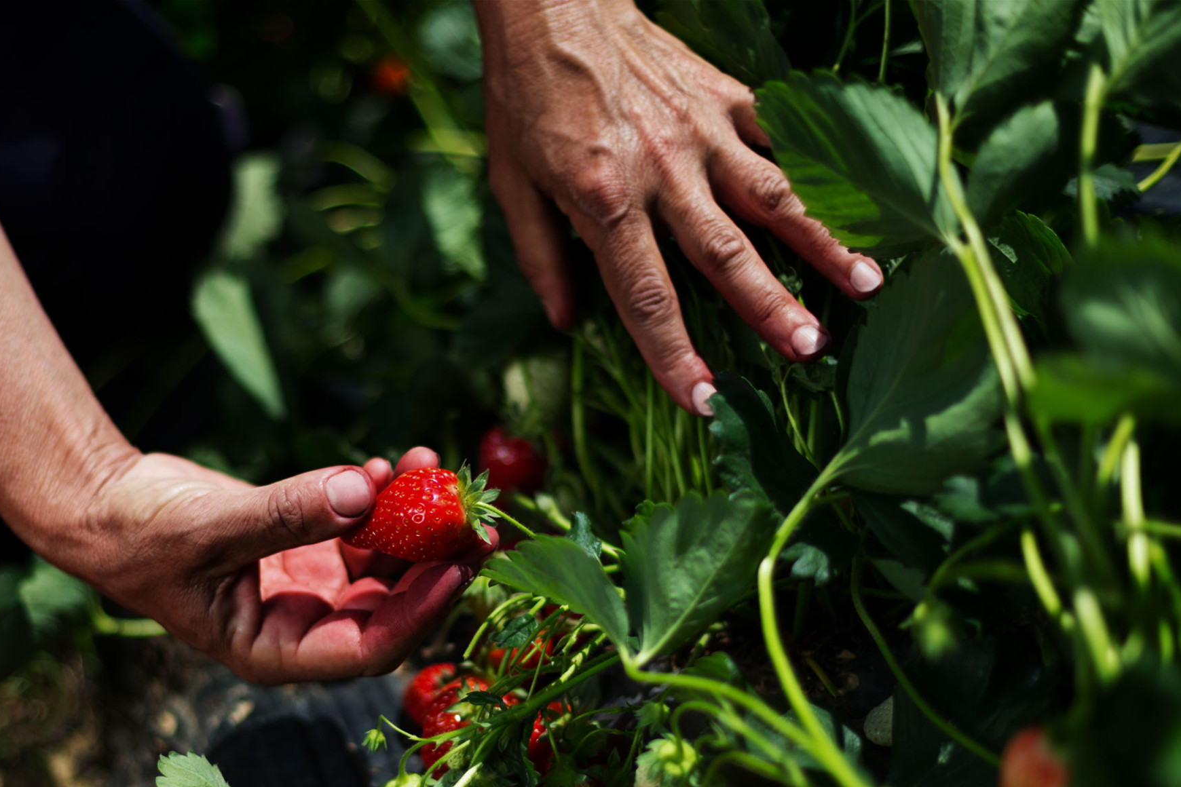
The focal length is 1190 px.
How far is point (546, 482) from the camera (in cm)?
62.3
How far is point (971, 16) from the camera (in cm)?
40.1
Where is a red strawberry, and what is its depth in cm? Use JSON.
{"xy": [427, 515], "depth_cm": 45.3}
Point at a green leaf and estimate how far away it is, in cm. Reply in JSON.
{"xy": [919, 387], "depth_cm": 38.5}
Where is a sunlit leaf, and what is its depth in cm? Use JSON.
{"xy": [857, 160], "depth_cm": 39.5}
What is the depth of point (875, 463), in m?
0.40
